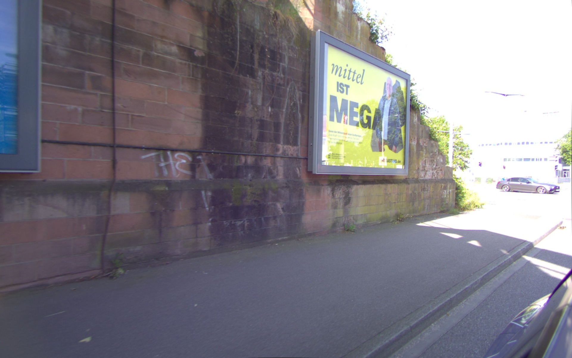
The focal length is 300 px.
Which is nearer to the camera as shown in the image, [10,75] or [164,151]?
[10,75]

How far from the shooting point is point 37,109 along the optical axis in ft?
10.2

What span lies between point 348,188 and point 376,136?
1.53 metres

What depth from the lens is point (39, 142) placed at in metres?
3.15

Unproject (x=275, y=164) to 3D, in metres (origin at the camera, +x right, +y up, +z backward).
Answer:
(-0.13, 0.21, -5.70)

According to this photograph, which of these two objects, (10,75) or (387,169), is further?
(387,169)

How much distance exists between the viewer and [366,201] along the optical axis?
7577mm

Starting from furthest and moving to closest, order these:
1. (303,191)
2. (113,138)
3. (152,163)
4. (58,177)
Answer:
1. (303,191)
2. (152,163)
3. (113,138)
4. (58,177)

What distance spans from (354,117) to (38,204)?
590cm

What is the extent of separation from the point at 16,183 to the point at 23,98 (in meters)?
0.93

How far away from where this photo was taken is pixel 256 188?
532 centimetres

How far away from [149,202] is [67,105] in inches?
58.7

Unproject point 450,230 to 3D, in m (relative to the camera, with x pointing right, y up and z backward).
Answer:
(4.20, -1.31, -7.38)

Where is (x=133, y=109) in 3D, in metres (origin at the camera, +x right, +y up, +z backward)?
(-2.03, 0.87, -4.06)

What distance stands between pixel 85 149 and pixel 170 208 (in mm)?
1298

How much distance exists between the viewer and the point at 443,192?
35.4ft

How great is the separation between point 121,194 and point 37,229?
0.92 meters

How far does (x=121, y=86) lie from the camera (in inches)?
155

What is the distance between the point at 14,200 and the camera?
321 cm

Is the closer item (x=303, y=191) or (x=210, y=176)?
(x=210, y=176)

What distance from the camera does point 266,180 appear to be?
18.2 feet

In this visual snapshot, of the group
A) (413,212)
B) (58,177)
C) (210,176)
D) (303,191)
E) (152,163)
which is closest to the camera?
(58,177)

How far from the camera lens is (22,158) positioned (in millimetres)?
3054
